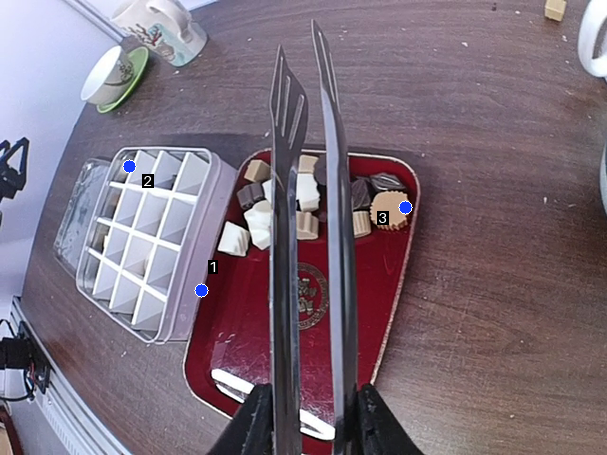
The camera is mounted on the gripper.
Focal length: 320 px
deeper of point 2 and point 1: point 2
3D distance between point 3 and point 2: 33 centimetres
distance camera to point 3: 22 centimetres
